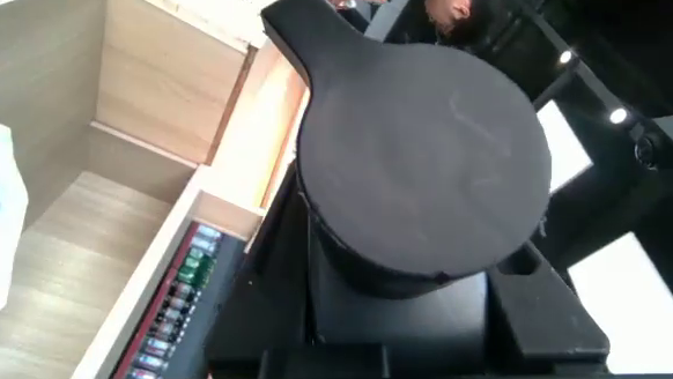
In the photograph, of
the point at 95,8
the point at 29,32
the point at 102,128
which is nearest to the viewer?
the point at 29,32

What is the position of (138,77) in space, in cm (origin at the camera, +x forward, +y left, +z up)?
(74.4, 39.6, 22.3)

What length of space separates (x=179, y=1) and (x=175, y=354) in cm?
65.5

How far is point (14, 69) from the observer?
0.521 m

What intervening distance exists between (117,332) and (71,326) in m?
0.207

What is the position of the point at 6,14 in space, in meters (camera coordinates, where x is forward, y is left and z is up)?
(0.464, 0.412, 0.219)

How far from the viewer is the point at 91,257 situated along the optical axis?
0.764 metres

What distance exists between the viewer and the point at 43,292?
678mm

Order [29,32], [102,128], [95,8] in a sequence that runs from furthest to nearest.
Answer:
1. [102,128]
2. [95,8]
3. [29,32]

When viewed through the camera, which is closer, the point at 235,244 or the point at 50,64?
the point at 50,64

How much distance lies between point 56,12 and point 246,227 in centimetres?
60.5

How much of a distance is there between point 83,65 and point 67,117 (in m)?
0.107

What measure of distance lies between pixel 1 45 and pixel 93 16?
0.663ft

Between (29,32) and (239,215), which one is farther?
(239,215)

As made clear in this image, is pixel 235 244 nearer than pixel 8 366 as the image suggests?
No

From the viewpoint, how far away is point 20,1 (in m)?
0.474

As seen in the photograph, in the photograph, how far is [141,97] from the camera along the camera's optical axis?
77.1 cm

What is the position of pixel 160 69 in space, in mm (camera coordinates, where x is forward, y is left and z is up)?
(731, 346, 235)

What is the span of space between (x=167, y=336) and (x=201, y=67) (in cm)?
52.9

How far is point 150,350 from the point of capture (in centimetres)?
70.3

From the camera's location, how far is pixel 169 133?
82.3 centimetres

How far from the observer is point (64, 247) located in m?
0.748

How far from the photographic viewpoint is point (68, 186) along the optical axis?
33.20 inches
